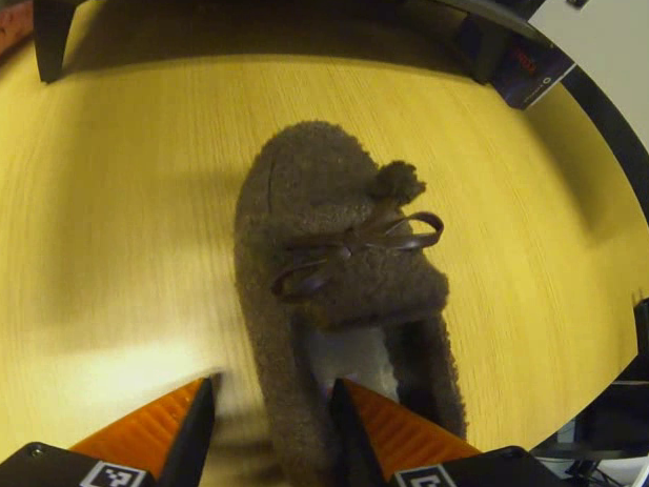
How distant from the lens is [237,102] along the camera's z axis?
0.23m

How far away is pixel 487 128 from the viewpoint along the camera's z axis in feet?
1.00

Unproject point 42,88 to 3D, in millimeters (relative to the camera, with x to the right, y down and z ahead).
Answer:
(-247, -167, 193)

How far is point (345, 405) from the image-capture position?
4.84 inches

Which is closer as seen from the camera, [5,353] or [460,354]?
[5,353]

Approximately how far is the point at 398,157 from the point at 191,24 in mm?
269

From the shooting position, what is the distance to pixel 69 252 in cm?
15.6

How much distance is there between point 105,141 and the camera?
0.19 meters

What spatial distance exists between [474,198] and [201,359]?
9.35 inches

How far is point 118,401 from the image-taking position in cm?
13.3

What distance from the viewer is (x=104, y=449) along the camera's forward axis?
0.222 feet

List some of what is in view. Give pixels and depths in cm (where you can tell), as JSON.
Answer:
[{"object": "fuzzy brown shoe", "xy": [340, 290]}, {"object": "yellow wood-grain tabletop", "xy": [25, 238], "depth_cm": 15.0}, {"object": "leg", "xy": [54, 36]}]

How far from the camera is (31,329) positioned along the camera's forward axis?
0.13 metres

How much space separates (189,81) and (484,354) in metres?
0.32

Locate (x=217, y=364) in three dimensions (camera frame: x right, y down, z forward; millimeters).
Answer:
(-54, 71, 157)

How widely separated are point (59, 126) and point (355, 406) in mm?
286

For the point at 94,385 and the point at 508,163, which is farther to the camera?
the point at 508,163

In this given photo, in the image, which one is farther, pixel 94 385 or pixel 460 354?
pixel 460 354
